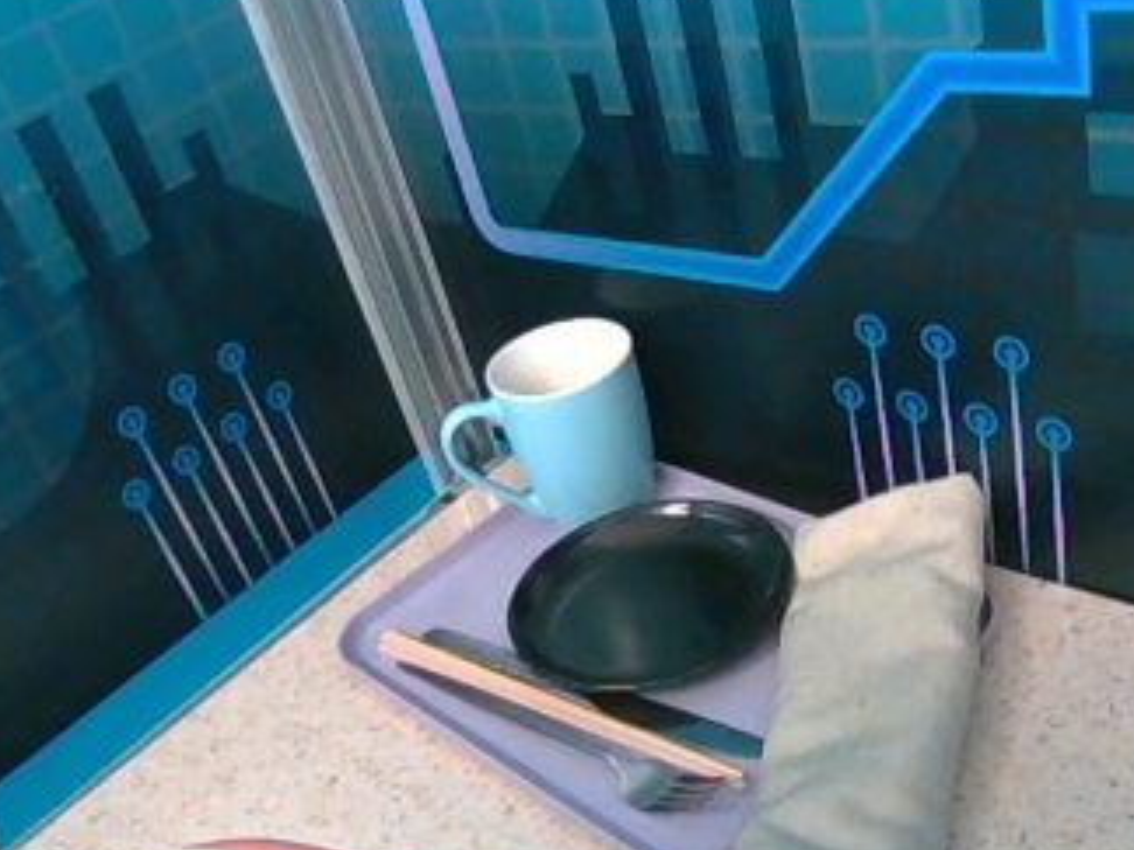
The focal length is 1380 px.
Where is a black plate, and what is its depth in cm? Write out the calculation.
Pixel: (663, 592)
Endpoints: (510, 623), (792, 567)
Size in pixels = √((792 − 510)² + (623 − 567)²) = 288 px
True size ≈ 14.8 cm
Distance = focal length × true size ÷ size in pixels = 1380 × 14.8 ÷ 288 = 70.9 cm
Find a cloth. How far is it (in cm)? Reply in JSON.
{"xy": [841, 848], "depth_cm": 52.6}
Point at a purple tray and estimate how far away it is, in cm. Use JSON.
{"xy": [460, 592], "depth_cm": 77.9}
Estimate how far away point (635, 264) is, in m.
0.749
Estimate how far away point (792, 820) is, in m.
0.544
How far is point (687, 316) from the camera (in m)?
0.745
